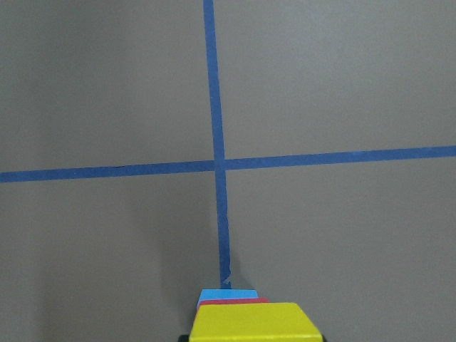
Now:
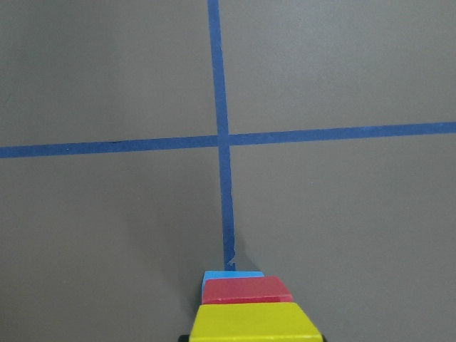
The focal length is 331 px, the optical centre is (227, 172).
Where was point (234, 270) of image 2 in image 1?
[229, 288]
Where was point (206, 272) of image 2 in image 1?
[203, 290]
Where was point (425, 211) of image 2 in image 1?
[414, 234]
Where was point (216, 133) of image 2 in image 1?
[213, 158]
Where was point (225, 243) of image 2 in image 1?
[221, 263]
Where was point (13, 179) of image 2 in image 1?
[24, 202]
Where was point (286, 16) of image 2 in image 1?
[280, 46]
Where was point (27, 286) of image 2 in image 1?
[37, 302]
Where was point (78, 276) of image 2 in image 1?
[84, 292]
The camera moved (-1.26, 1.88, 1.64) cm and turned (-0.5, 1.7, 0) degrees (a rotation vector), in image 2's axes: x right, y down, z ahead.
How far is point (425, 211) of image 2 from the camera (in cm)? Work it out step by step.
Match in image 1: (414, 234)
Lens distortion: small
Without the rotation = (414, 234) rotated by (0.5, -1.7, 0) degrees = (401, 230)
Parallax in x = 401 − 425 = -24 px
Pixels from centre = 401 − 227 = 174 px
Depth = (focal length × move right − pixels from centre × move ahead) / parallax = (331 × (-1.26) − 174 × 1.64) / (-24) = (-417.06 − 285.36) / (-24) = -702.42 / (-24) = 29.3 cm
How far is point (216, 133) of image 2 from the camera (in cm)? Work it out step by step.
Match in image 1: (213, 158)
Lens distortion: small
Without the rotation = (213, 158) rotated by (0.5, -1.7, 0) degrees = (203, 155)
Parallax in y = 155 − 133 = 22 px
Pixels from centre = 155 − 172 = -17 px
Depth = (focal length × move down − pixels from centre × move ahead) / parallax = (331 × 1.88 − (-17) × 1.64) / 22 = (622.28 − (-27.88)) / 22 = 650.16 / 22 = 29.6 cm
